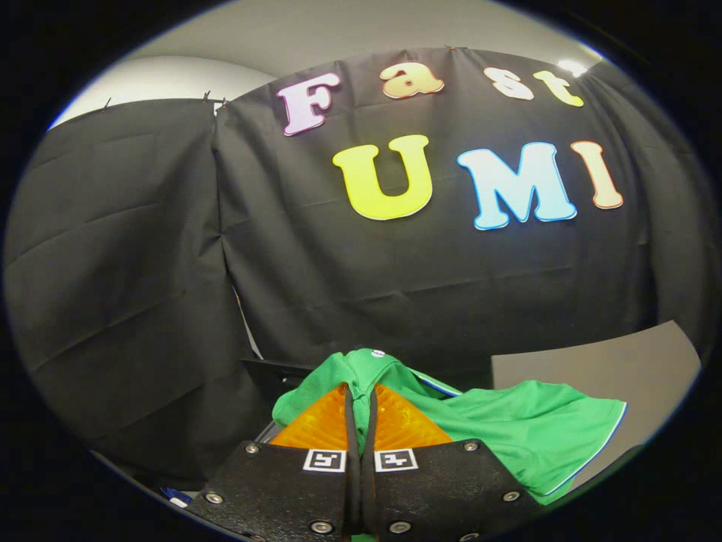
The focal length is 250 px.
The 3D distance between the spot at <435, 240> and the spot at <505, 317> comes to 39.1 centimeters.
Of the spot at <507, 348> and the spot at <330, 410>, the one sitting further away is the spot at <507, 348>.
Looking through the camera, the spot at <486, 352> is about 77.1 centimeters away.
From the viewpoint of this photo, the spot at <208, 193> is 78.9 centimeters away.
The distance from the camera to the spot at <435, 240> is 77.4 centimeters.
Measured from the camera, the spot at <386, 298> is 83.4 centimeters away.
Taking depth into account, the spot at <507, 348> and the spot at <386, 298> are 50.1 centimeters apart.
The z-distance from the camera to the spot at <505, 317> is 73.0 centimeters.
